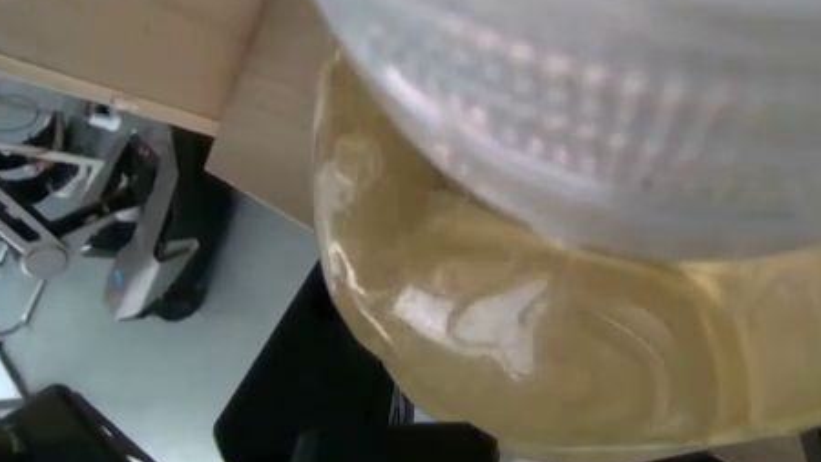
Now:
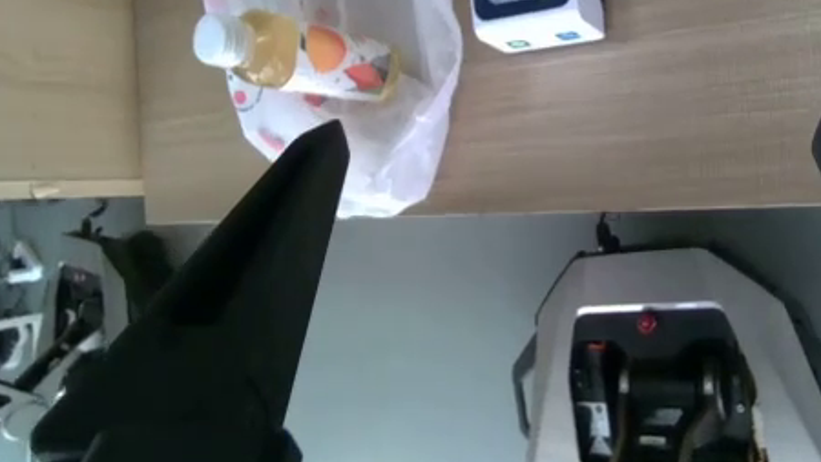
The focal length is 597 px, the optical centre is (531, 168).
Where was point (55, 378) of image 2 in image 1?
[85, 234]
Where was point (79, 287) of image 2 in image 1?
[140, 159]
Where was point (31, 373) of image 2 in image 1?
[68, 221]
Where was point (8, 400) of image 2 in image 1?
[37, 237]
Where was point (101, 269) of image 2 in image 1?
[164, 153]
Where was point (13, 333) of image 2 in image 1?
[74, 169]
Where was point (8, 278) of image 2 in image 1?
[90, 118]
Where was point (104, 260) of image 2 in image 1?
[171, 146]
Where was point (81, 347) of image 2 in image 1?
[118, 215]
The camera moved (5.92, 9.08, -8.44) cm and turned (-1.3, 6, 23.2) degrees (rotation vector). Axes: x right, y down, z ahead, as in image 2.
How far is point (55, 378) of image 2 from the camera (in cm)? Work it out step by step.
In image 1: (85, 234)
Lens distortion: small
Without the rotation = (85, 234) rotated by (1.3, -6, -23.2) degrees = (51, 423)
Shift in y = 423 - 378 = 45 px
Pixels from centre = 423 - 168 = 255 px
Depth = (focal length * move down - pixels from centre * move ahead) / shift = (597 * 9.08 - 255 * (-8.44)) / 45 = (5420.76 - (-2152.2)) / 45 = 7572.96 / 45 = 168.3 cm
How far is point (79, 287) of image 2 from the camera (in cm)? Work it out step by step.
In image 1: (140, 159)
Lens distortion: small
Without the rotation = (140, 159) rotated by (1.3, -6, -23.2) degrees = (75, 324)
Shift in y = 324 - 287 = 37 px
Pixels from centre = 324 - 168 = 156 px
Depth = (focal length * move down - pixels from centre * move ahead) / shift = (597 * 9.08 - 156 * (-8.44)) / 37 = (5420.76 - (-1316.64)) / 37 = 6737.4 / 37 = 182.1 cm
